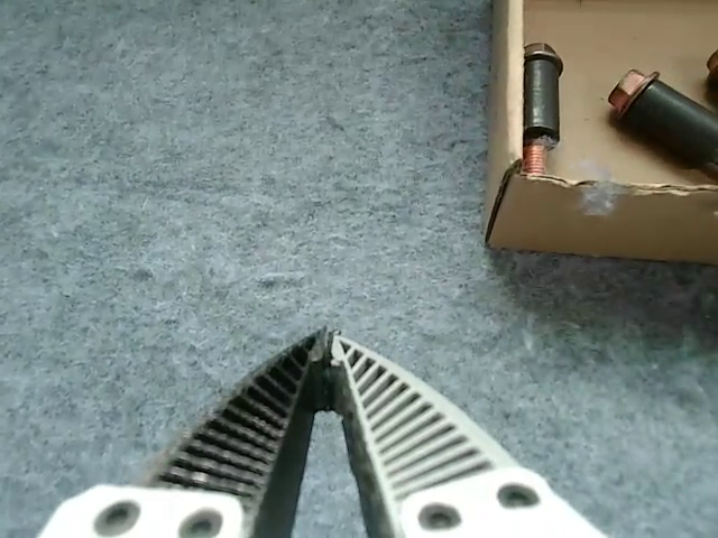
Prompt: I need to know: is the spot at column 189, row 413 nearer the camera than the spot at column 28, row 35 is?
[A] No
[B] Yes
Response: B

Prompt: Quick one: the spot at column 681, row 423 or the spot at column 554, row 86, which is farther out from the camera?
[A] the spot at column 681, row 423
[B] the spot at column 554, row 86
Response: B

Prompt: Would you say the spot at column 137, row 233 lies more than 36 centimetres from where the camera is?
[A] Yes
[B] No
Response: B

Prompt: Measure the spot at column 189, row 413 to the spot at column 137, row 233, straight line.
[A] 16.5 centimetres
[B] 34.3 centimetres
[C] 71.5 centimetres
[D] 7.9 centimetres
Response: D

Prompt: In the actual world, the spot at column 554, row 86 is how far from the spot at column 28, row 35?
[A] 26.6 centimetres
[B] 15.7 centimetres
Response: A

